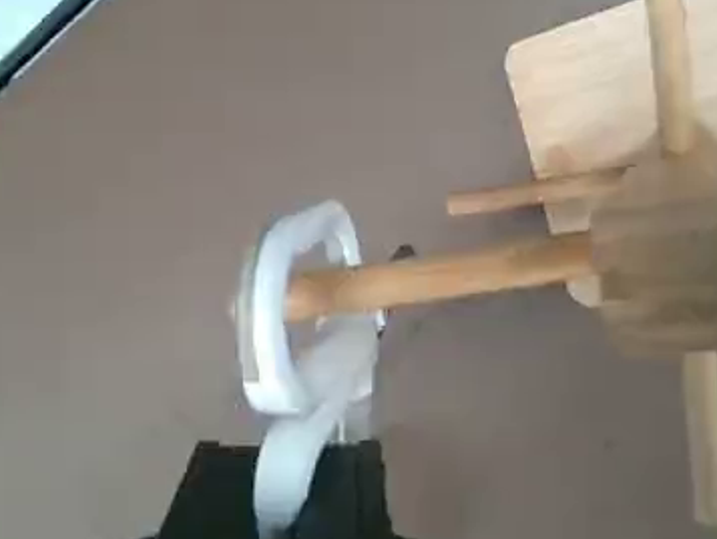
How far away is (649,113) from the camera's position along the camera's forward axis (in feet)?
1.38

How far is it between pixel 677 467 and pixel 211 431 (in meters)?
0.33

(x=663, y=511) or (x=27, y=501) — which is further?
(x=27, y=501)

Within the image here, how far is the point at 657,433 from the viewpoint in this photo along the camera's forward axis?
1.528 feet

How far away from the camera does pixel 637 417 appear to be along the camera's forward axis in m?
0.47

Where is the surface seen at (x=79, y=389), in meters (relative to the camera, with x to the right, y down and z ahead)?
(-0.231, 0.099, 0.639)

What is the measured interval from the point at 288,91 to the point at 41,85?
0.22 meters

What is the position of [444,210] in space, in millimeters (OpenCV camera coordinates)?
(54, -38, 489)

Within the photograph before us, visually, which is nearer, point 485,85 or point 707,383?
point 707,383

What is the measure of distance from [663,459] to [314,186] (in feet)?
0.90

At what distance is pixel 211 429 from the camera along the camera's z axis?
59.4 centimetres

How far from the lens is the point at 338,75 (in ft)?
1.64

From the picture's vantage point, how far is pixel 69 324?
0.63 meters

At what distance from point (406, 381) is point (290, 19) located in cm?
25.1

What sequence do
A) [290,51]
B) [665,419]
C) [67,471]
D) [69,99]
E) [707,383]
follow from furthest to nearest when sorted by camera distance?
[67,471]
[69,99]
[290,51]
[665,419]
[707,383]

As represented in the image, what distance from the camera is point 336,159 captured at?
51.1 cm

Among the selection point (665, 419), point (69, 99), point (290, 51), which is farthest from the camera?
point (69, 99)

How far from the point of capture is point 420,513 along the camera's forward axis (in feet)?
1.76

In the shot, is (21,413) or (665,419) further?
(21,413)

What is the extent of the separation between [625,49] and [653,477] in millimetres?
251

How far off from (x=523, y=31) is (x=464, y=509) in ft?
1.01

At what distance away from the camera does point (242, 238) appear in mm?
550

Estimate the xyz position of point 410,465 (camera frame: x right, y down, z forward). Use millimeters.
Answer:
(35, 133, 534)
